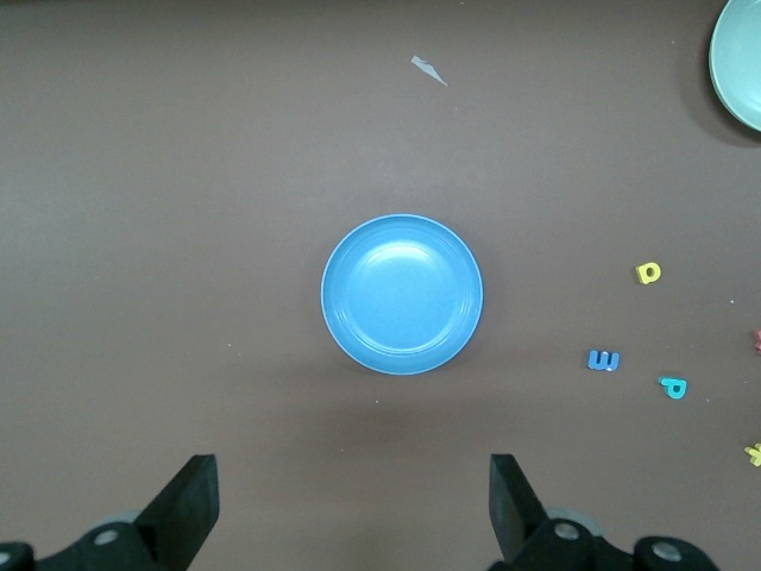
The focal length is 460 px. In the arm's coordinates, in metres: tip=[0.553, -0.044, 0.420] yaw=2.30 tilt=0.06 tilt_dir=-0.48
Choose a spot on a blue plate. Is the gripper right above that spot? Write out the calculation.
Blue plate: at (402, 290)
Going straight down, the gripper lands at: (394, 303)
Offset right in the picture ≈ 0.011 m
Offset up in the picture ≈ 0.015 m
Picture right, in the arm's axes = (cos(yaw), sin(yaw)) = (cos(2.30), sin(2.30)) = (-0.666, 0.746)
Picture up, in the arm's axes = (-sin(yaw), cos(yaw)) = (-0.746, -0.666)
Move = offset right × picture right + offset up × picture up = 0.011 × (-0.666, 0.746) + 0.015 × (-0.746, -0.666) = (-0.019, -0.002) m
New position = tip + move = (0.553, -0.044) + (-0.019, -0.002) = (0.534, -0.046) m
Distance to move = √((-0.019)² + (-0.002)²) = 0.019 m
Lined up (within 0.02 m)? 0.019 < 0.02, so yes
